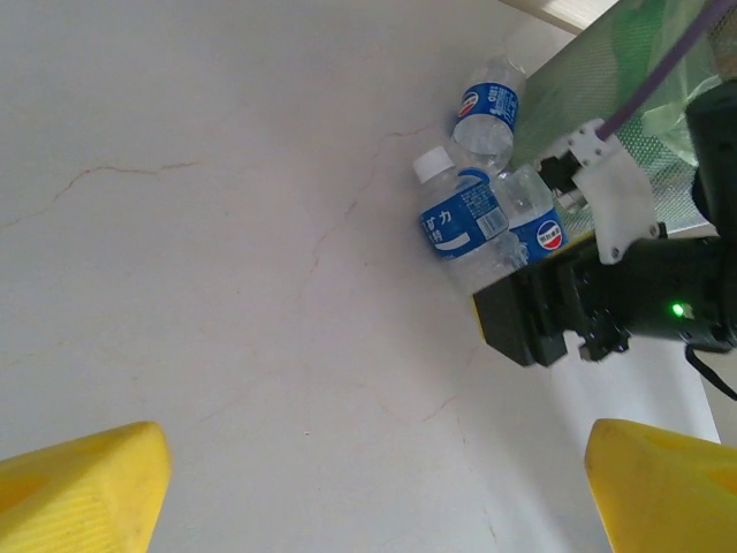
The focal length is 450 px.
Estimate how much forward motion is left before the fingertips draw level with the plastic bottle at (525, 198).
337 millimetres
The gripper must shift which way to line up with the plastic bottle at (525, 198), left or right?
right
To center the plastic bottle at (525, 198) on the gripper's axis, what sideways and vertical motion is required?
140 millimetres right and 44 millimetres down
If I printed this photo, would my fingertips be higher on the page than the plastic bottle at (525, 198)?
no
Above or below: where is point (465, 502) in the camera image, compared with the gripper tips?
below
